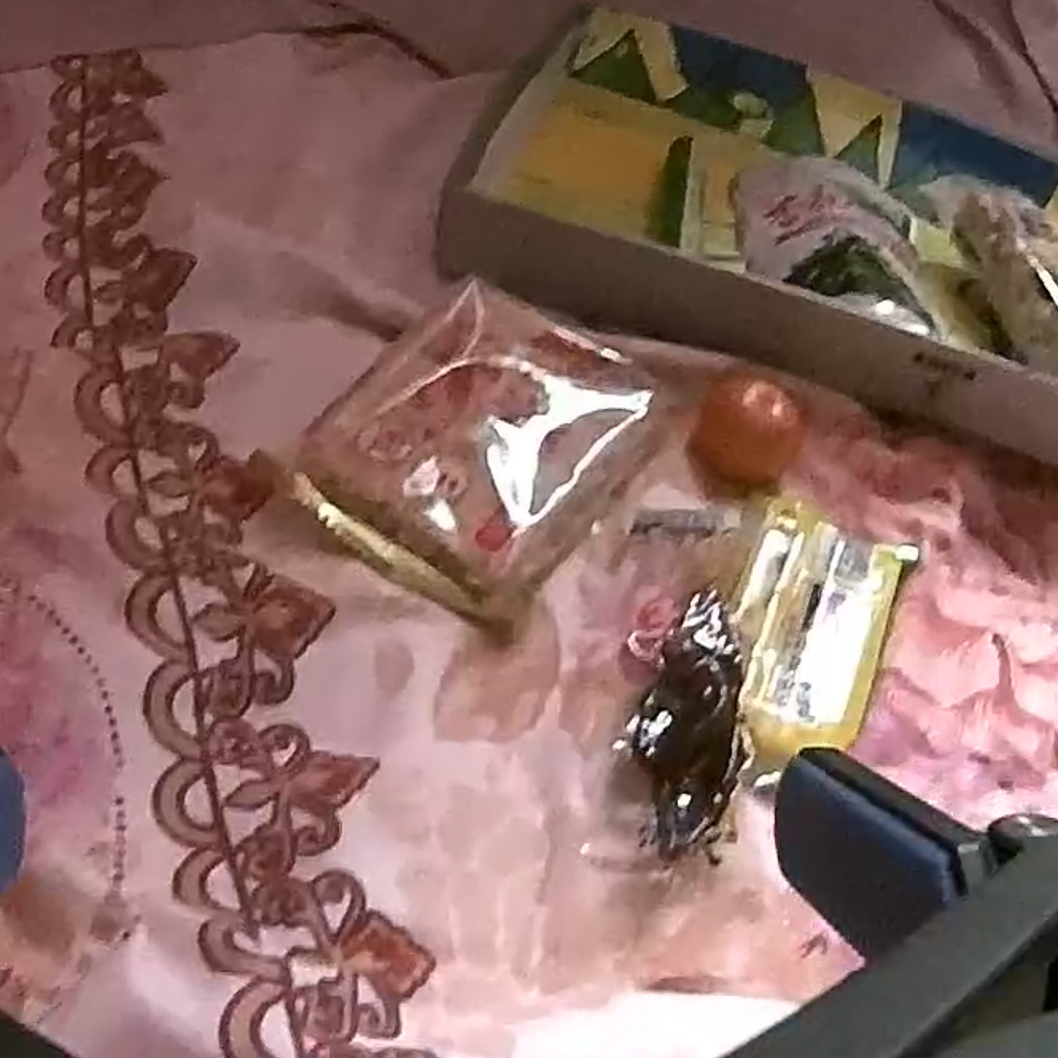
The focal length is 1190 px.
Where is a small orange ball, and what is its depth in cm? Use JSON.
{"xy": [745, 427], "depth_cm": 36.4}
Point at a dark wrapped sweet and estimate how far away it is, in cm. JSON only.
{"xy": [689, 721], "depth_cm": 28.2}
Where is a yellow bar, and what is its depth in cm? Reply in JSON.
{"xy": [824, 634], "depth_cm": 31.8}
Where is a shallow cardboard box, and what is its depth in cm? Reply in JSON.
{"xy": [856, 323], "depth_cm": 37.7}
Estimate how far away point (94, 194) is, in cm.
41.3
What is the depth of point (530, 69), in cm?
51.6
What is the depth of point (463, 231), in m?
0.41
